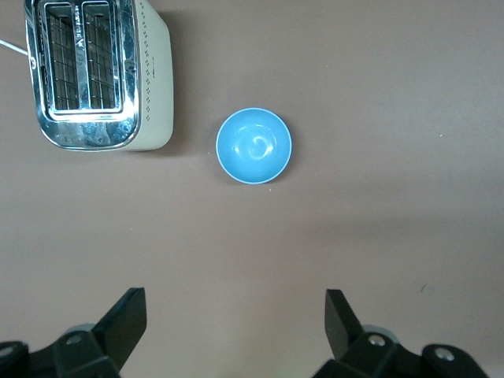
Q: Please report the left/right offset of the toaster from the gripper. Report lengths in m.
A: left: 0.216 m
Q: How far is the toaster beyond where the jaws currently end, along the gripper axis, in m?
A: ~0.301 m
